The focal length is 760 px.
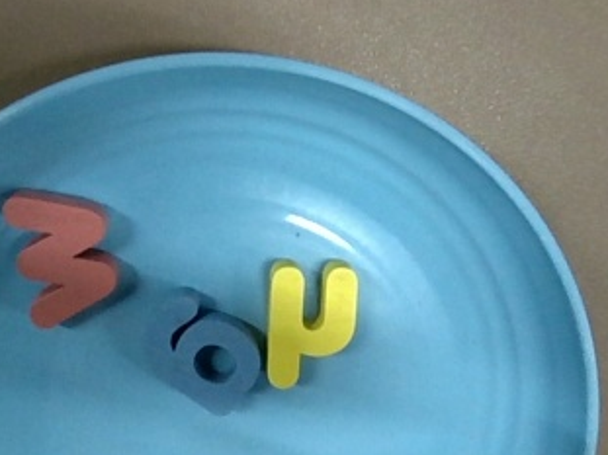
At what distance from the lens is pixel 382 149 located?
0.191 meters

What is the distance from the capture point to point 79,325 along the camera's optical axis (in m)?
0.200

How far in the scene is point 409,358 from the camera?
0.696ft

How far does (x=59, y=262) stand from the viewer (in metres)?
0.189

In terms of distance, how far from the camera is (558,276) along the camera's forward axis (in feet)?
0.627

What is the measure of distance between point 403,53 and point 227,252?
0.230ft

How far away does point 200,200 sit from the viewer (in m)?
0.196

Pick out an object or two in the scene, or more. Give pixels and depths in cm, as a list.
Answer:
- dark blue letter [204, 356]: 20.3 cm
- red letter [59, 258]: 18.9 cm
- yellow letter [286, 336]: 19.8 cm

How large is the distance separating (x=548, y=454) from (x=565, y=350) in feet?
0.101

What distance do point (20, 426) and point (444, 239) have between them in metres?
0.124

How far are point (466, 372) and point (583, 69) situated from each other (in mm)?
89

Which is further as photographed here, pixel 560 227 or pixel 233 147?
pixel 560 227

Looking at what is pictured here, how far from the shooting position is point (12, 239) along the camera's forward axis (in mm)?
191

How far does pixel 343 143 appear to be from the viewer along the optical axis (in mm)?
191

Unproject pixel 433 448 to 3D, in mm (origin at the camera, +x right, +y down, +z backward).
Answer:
(37, 63, -217)

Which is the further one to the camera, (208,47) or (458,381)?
(458,381)

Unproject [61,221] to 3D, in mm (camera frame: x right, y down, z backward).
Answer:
(-60, -2, -187)
